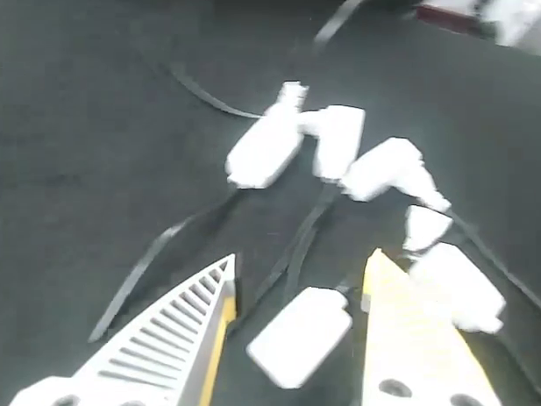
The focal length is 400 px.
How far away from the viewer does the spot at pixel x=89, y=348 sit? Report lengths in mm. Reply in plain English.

About 213 mm from the camera.

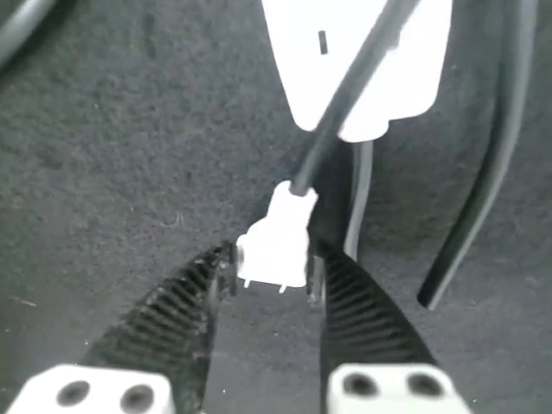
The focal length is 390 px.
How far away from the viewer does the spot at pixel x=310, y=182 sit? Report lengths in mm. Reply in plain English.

About 106 mm from the camera.

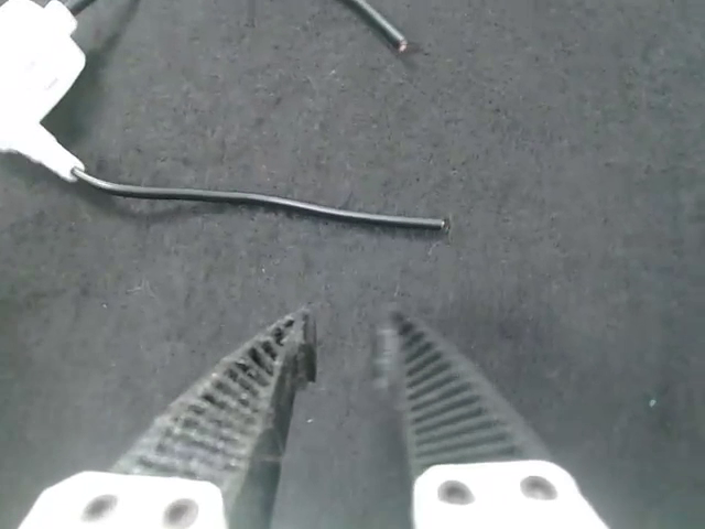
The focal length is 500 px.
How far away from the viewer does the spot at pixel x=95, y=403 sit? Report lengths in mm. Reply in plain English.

About 157 mm from the camera.

